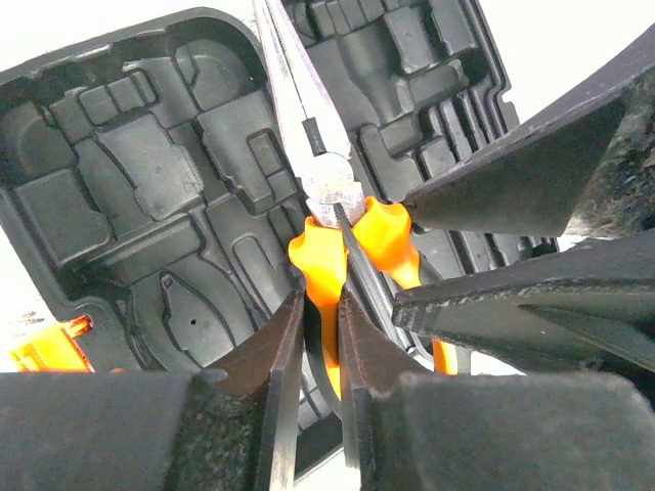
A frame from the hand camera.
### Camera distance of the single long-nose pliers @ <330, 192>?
about 4.7 in

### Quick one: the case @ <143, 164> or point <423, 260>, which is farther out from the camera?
the case @ <143, 164>

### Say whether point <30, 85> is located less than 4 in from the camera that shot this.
no

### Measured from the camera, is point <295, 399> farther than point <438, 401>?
yes

